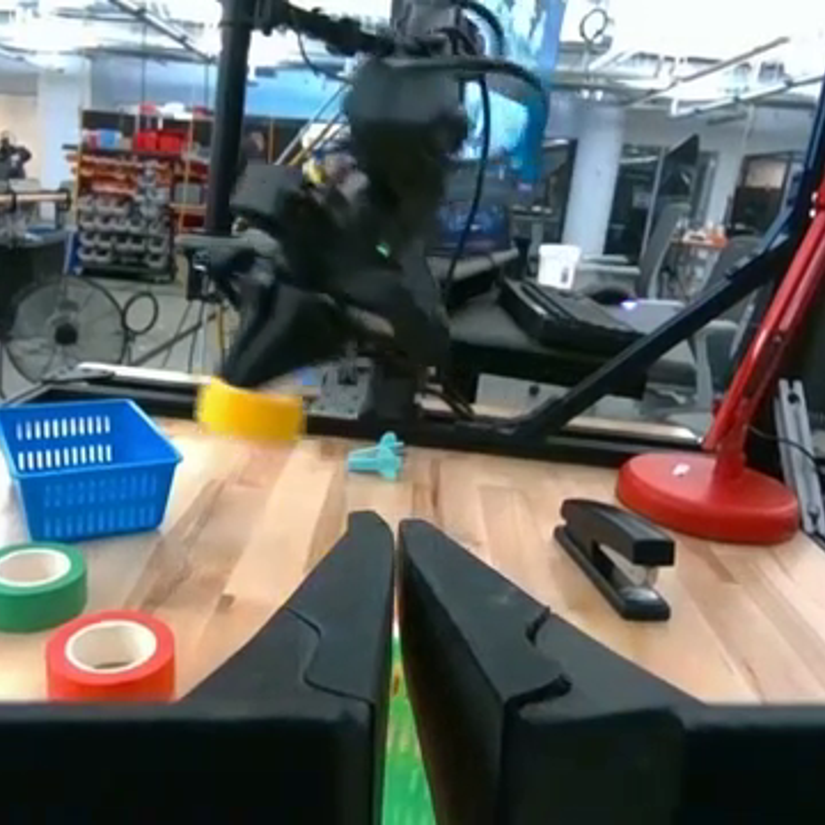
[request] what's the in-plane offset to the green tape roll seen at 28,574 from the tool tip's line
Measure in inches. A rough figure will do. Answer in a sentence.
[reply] The move is 7 inches left and 7 inches down.
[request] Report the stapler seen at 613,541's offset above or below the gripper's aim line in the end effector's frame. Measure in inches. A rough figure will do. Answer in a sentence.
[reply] The gripper's vertical error to the stapler seen at 613,541, expressed in its own frame, is 7 inches down.
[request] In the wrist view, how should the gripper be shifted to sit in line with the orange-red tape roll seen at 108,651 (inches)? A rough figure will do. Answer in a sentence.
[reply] 5 inches left and 7 inches down should do it.
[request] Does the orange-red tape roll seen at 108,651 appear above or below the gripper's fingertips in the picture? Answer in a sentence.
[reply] In the picture, the orange-red tape roll seen at 108,651 is below the gripper's fingertips.
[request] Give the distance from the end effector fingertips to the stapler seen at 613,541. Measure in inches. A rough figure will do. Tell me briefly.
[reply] Roughly 16 inches.
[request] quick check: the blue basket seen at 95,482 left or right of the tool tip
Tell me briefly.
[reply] Easy: left.
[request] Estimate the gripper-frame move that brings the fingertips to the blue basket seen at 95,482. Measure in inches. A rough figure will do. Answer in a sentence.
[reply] Using the gripper's own axes, the move from the fingertips to the blue basket seen at 95,482 is 6 inches left, 6 inches down and 14 inches forward.
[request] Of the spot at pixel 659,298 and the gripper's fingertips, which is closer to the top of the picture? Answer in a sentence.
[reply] The spot at pixel 659,298 is closer to the top edge than the gripper's fingertips.
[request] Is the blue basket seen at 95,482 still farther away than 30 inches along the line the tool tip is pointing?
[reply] no
